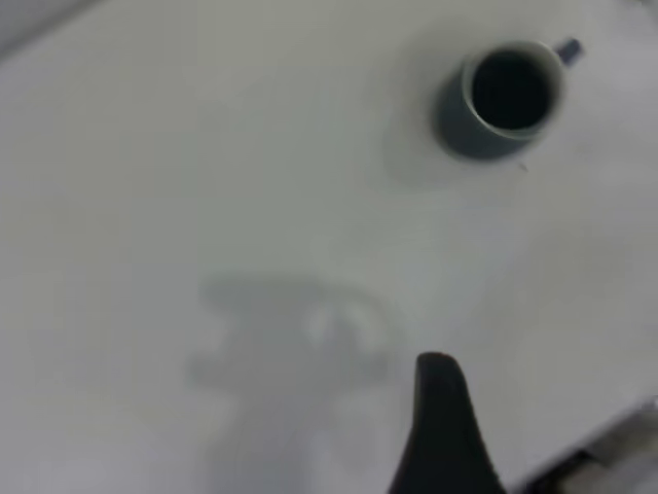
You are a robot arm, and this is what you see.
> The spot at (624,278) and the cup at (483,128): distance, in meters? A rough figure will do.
0.21m
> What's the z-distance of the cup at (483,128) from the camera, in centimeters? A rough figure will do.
The depth is 49cm.
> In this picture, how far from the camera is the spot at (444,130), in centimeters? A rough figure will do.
That's 57cm.
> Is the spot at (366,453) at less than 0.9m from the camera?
yes
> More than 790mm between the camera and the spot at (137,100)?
no
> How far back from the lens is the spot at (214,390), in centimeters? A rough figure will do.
Around 56cm.
